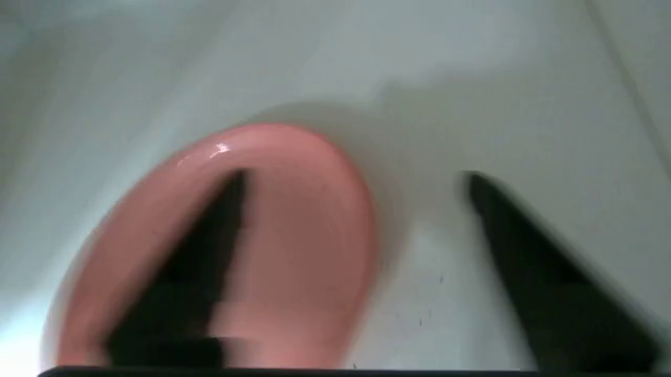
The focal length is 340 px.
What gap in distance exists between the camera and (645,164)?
0.154m

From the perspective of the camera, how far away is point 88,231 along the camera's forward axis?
24.4 centimetres

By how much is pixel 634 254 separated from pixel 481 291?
0.062m

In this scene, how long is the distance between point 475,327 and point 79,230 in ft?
0.879

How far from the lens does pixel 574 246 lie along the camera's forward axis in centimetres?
14.6

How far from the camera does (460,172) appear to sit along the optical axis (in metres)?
0.181

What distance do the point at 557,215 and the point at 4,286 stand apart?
34.7cm

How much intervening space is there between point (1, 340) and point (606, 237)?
0.336 meters

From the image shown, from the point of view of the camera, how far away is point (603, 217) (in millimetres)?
150

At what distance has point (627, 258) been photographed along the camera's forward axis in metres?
0.138

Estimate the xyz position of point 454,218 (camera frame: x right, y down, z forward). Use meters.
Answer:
(0.059, 0.014, 0.168)

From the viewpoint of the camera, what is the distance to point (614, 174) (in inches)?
6.19

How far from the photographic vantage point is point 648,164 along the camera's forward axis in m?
0.153

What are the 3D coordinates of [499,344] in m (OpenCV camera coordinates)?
(0.064, 0.060, 0.132)

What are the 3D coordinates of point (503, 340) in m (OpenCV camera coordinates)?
(0.066, 0.059, 0.133)

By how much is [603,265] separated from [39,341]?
29.8 cm

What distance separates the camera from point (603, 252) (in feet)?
0.463

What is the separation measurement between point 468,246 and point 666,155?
93mm
